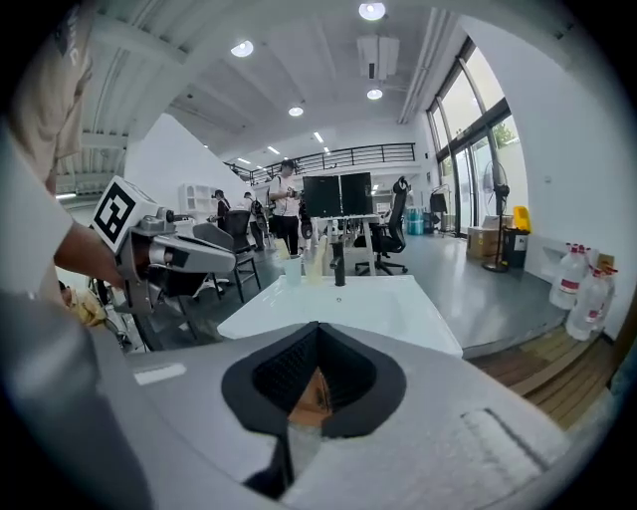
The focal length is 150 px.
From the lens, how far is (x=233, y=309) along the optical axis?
1.243 meters

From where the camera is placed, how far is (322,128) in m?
5.296

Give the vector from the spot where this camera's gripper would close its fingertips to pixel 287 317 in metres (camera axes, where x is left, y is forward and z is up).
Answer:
(0.083, 0.301, -0.139)

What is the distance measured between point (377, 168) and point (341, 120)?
2562mm

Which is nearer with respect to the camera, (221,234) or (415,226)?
(221,234)

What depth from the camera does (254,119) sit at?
5007mm

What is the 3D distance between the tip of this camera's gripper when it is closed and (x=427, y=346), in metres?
0.297

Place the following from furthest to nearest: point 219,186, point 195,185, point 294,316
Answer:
1. point 219,186
2. point 195,185
3. point 294,316

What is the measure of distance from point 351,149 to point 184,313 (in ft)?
22.368

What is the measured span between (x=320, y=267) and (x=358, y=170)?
5.921 meters

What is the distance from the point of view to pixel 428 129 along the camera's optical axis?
3.577 m

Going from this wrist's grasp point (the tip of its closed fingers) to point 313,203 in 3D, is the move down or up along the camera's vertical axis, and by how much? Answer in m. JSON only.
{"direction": "up", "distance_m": 0.562}

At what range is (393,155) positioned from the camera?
16.671 ft

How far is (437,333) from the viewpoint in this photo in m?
0.259

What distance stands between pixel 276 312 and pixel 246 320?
9.2cm

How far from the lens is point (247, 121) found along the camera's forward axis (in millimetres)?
4992

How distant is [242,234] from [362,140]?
608.5 cm

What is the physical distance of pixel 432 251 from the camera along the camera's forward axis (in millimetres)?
2410

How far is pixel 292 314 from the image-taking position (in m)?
0.423

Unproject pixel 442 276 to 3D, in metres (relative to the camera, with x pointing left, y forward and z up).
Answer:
(-1.452, 1.453, -0.301)

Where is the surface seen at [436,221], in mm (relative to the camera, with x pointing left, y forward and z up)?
(-3798, 4062, 935)

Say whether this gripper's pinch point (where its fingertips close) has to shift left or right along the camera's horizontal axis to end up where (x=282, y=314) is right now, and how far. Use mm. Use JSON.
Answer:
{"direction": "left", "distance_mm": 101}

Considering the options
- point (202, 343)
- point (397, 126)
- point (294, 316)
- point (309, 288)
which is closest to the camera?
point (294, 316)

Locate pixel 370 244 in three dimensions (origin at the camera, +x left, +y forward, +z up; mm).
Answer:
(-464, 1286, 55)

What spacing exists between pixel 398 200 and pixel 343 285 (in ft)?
4.688

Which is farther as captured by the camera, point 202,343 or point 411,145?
point 411,145
